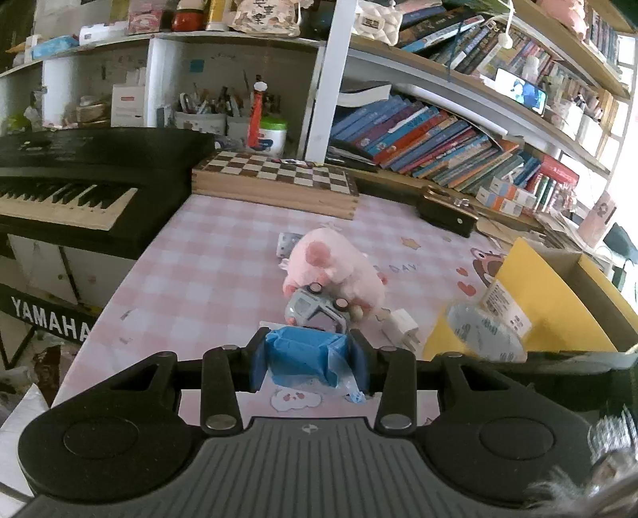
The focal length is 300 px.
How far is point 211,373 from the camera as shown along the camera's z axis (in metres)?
0.082

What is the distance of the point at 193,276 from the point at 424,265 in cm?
33.7

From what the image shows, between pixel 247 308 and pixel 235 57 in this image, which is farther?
pixel 235 57

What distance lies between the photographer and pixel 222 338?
268mm

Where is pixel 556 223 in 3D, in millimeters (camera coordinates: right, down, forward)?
(703, -117, 620)

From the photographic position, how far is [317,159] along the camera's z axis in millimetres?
605

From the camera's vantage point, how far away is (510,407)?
0.182 ft

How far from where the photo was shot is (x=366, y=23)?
438 millimetres

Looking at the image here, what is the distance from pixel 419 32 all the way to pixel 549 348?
0.652 metres

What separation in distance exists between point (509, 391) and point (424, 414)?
0.206 meters

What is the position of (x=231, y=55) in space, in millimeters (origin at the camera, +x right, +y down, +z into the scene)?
(-222, -610, 692)

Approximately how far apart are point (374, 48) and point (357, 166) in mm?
277

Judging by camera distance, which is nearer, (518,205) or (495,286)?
(495,286)

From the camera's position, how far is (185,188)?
1.542 ft

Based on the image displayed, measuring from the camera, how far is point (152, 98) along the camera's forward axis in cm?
57.9

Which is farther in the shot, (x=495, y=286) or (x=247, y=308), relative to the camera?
(x=495, y=286)

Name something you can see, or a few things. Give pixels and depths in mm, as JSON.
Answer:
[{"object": "blue packet", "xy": [305, 359], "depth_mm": 125}]

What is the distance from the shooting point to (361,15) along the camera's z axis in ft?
1.406
